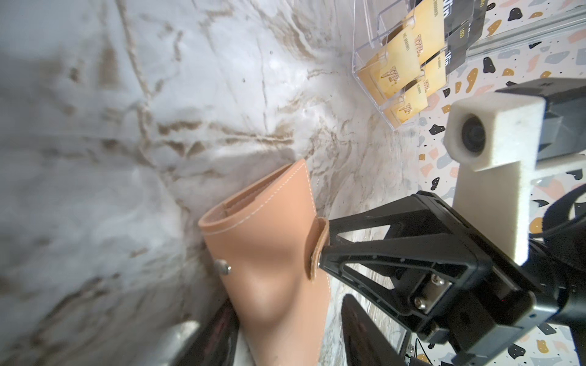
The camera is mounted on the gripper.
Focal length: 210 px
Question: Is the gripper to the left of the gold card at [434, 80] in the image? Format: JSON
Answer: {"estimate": true}

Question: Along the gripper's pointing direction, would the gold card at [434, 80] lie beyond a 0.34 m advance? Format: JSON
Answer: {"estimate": false}

